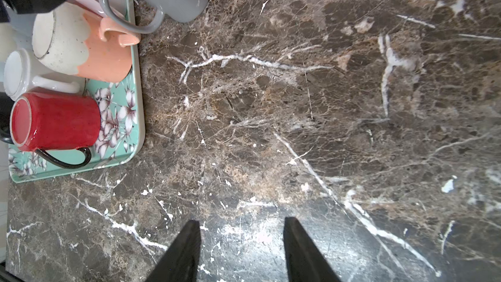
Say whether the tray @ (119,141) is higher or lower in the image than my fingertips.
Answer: higher
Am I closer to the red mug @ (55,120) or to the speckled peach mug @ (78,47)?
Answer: the speckled peach mug
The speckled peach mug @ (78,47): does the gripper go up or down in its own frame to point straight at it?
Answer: up
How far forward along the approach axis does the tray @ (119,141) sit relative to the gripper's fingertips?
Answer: 21 cm
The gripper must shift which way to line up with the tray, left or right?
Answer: left
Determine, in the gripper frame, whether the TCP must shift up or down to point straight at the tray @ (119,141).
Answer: down
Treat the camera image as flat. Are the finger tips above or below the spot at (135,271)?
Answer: above
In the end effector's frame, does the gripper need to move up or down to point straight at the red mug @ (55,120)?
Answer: down
